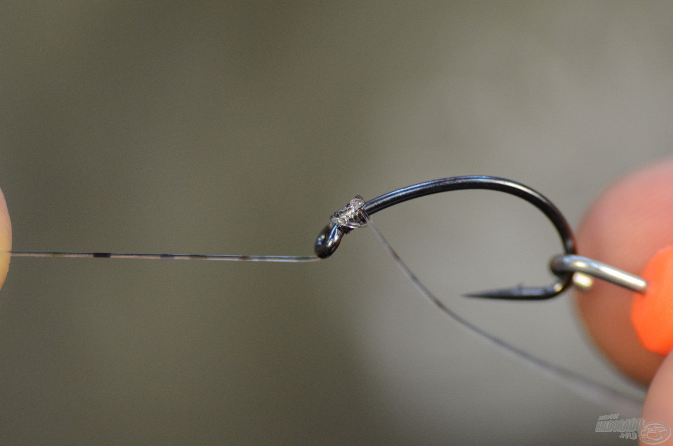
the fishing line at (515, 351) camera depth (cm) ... 5.8
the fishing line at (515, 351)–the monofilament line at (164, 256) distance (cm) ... 3.2
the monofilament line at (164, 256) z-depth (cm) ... 4.5
